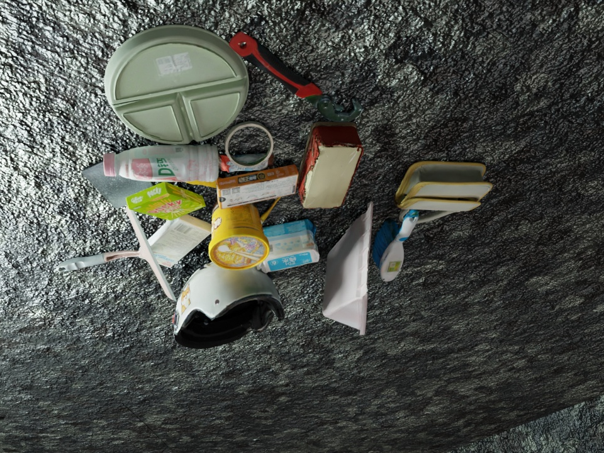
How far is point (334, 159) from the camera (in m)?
1.018
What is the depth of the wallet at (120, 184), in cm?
107.8
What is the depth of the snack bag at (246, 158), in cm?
105.9
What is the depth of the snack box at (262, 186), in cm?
109.4
